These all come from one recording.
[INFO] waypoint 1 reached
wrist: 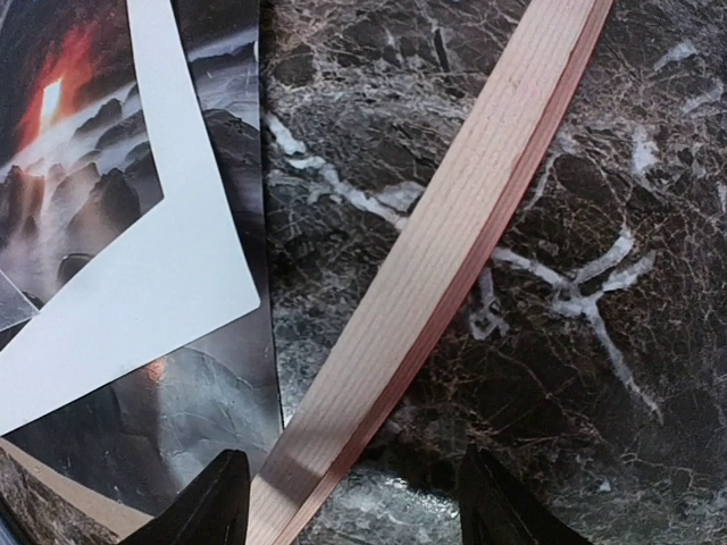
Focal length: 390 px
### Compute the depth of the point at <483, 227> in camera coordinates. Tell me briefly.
Close to 0.085m.

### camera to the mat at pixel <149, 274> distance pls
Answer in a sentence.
I'd say 0.130m.

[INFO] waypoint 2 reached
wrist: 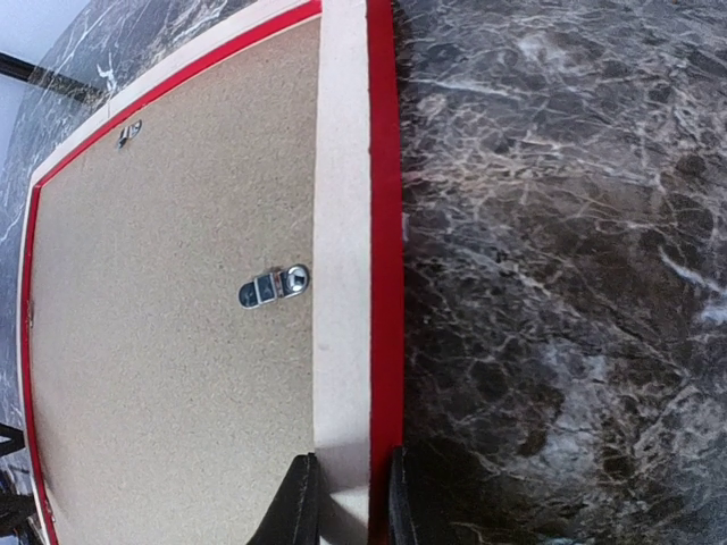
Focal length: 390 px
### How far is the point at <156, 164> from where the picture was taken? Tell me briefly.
Maybe 0.156m.

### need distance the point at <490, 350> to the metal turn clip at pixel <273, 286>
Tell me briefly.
About 0.064m apart.

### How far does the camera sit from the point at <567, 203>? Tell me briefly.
Close to 0.085m.

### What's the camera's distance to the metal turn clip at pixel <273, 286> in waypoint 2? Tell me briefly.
Close to 0.114m.

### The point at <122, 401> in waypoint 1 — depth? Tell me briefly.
About 0.138m from the camera.

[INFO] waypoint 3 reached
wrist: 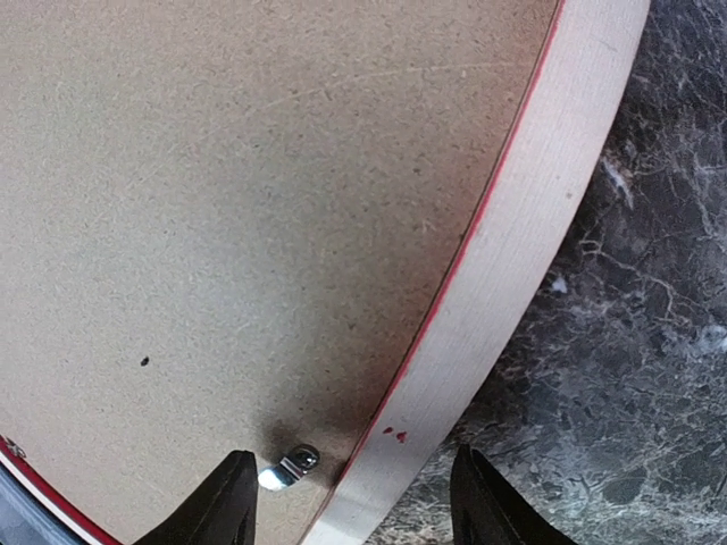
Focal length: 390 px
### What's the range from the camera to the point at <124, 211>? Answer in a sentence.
The depth is 0.090m.

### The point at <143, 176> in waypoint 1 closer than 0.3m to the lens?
yes

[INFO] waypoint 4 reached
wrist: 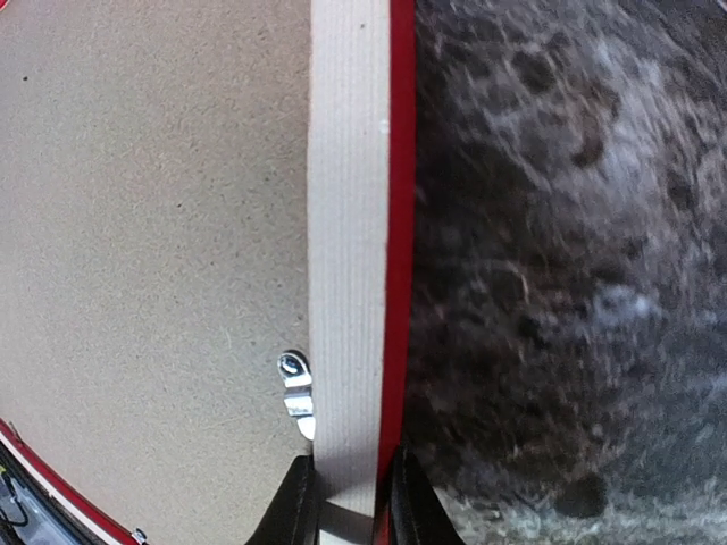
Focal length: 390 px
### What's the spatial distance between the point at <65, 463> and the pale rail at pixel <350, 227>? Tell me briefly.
0.244m

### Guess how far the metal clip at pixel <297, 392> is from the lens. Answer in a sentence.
It's 0.095m away.

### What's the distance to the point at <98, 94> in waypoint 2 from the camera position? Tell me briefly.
Roughly 0.237m from the viewpoint.

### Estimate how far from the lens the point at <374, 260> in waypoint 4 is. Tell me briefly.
0.068m, roughly.

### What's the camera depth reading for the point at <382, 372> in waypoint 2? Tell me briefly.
Approximately 0.089m.

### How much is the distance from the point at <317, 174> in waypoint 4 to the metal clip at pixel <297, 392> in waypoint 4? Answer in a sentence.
It comes to 0.056m.

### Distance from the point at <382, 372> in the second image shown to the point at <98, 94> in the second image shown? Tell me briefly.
About 0.302m apart.

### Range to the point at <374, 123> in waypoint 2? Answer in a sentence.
It's about 0.094m away.

